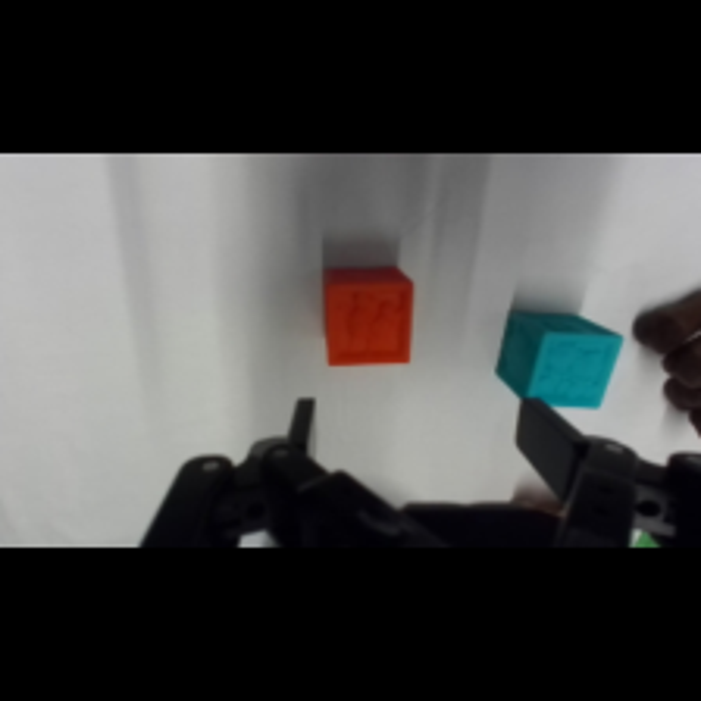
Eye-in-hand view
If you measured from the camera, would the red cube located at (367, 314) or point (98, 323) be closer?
The red cube located at (367, 314)
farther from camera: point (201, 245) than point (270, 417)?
No
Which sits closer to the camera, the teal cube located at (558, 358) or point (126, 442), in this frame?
The teal cube located at (558, 358)
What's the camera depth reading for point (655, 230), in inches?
11.0 in
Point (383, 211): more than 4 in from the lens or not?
Yes
